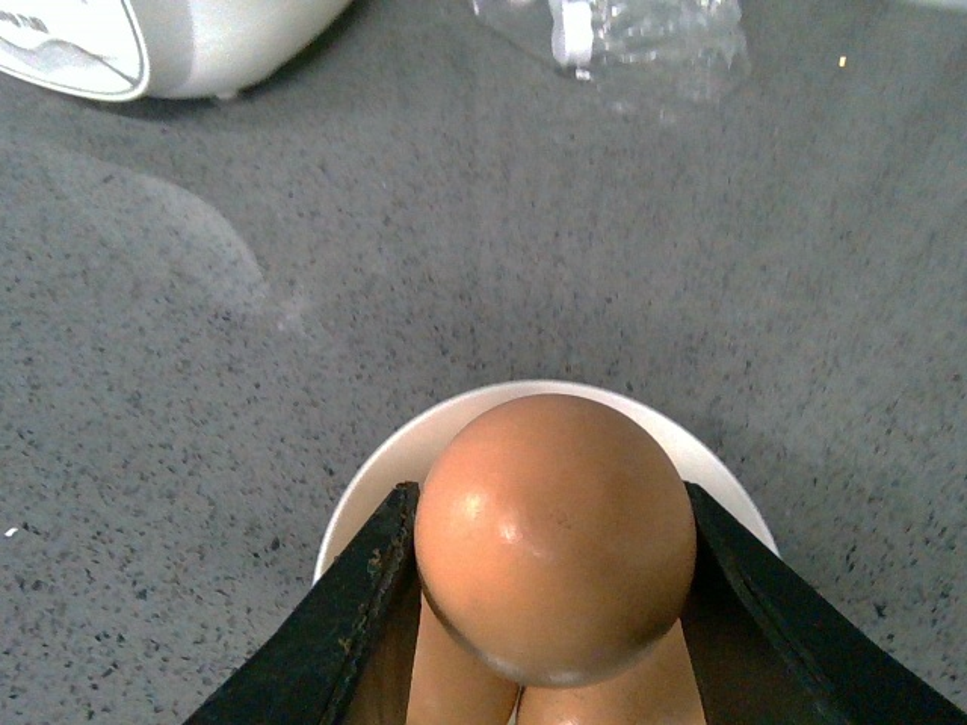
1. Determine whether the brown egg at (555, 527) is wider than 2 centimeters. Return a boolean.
true
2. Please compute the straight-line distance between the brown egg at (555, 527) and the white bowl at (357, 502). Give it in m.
about 0.100 meters
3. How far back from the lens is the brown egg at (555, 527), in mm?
about 75 millimeters
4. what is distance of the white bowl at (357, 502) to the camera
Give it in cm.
about 16.3 centimeters
